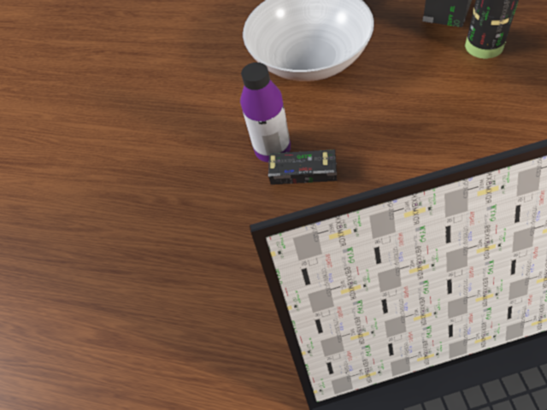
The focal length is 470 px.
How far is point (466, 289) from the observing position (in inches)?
15.24

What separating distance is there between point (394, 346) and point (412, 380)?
56 millimetres

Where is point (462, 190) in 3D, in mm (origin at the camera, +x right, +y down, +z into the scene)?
(134, -11, 331)

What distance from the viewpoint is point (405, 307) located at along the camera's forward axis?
387 millimetres

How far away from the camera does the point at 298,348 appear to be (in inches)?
15.44

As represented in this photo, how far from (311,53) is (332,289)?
45.7cm

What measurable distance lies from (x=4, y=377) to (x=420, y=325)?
0.433 meters

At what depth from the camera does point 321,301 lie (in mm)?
367

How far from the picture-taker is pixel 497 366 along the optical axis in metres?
0.435

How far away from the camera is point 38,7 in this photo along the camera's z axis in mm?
887

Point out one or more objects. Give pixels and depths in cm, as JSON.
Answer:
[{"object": "bottle", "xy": [264, 112], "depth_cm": 54.1}, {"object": "box", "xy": [302, 166], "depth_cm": 58.1}, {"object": "bowl", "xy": [308, 36], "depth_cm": 73.3}]

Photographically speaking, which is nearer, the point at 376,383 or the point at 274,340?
the point at 376,383

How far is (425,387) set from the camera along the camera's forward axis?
0.435m

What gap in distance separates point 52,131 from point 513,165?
62.5 cm

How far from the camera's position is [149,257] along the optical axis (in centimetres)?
56.9

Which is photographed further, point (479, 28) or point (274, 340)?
point (479, 28)

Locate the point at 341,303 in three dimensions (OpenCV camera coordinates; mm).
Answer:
(54, 78, 372)

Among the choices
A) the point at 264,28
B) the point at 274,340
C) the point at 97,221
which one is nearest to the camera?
the point at 274,340
